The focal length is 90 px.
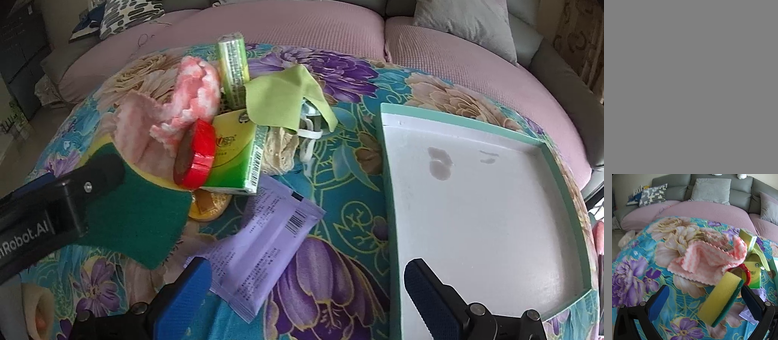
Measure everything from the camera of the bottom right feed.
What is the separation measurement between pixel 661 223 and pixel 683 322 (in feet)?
1.42

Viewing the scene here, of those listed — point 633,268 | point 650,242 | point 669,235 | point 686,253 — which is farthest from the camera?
point 669,235

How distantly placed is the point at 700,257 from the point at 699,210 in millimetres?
434

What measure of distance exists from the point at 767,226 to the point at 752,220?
0.534ft

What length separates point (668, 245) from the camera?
285mm

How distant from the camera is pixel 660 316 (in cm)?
14.6

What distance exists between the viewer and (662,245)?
0.29m

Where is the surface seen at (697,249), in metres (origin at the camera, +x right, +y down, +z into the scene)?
(0.006, -0.019, 0.210)

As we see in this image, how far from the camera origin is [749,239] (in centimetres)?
15.8

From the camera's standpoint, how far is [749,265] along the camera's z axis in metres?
0.16

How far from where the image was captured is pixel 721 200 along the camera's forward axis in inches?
25.54

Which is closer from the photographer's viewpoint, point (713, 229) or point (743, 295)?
point (743, 295)

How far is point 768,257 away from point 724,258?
24.7 cm

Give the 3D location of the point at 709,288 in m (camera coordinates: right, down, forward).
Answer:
(0.034, 0.076, 0.193)

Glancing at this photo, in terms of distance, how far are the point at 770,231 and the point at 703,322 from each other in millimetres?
649

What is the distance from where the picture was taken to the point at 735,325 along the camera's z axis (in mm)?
124

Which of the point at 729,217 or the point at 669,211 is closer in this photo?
the point at 729,217

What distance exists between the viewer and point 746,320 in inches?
5.02

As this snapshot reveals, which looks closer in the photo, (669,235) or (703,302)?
(703,302)

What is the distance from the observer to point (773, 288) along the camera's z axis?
0.540ft

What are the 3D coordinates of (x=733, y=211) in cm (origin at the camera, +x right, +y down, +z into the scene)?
(28.4, -35.3, 53.6)

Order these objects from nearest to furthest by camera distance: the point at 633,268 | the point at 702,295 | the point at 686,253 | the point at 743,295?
the point at 743,295
the point at 702,295
the point at 686,253
the point at 633,268

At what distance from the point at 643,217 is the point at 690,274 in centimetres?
78.3
